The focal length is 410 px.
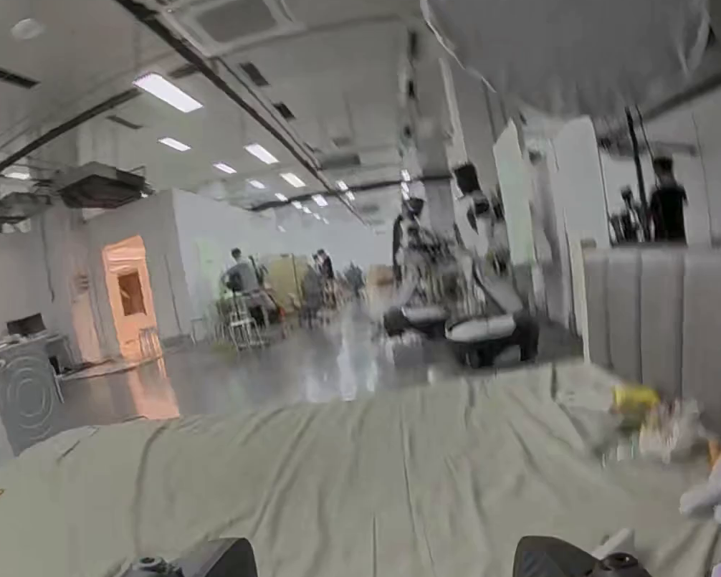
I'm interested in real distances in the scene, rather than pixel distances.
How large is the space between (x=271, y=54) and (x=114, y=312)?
5.690 m

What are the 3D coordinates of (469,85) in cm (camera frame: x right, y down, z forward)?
(167.8, -334.8, 601.2)

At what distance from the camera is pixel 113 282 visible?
7265mm

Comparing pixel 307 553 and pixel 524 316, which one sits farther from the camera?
pixel 524 316

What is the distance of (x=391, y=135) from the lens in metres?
8.241

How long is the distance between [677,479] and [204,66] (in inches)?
218.20

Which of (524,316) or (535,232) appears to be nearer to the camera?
(524,316)

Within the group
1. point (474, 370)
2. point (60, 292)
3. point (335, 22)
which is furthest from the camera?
point (60, 292)

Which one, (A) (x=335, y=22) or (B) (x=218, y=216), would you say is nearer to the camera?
(A) (x=335, y=22)

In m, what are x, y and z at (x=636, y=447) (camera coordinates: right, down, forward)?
(0.498, 0.267, 0.578)

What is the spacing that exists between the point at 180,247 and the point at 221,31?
4.623 m

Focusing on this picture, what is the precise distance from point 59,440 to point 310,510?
3.833 feet

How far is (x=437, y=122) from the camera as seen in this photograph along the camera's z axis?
7.643 meters

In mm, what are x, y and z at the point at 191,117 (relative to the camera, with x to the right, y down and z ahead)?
(-3332, -3516, 7368)

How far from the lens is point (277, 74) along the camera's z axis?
296.99 inches

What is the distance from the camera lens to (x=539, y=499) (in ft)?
1.685

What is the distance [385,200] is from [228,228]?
316.3cm

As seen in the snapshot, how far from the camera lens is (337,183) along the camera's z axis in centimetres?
845.7

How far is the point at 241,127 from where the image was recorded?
7805 millimetres

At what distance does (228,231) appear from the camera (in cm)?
797.6

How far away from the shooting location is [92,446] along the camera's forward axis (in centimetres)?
103.4

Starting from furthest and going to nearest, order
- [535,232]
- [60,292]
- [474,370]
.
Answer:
[60,292] → [535,232] → [474,370]

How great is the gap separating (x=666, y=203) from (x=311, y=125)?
23.998 ft
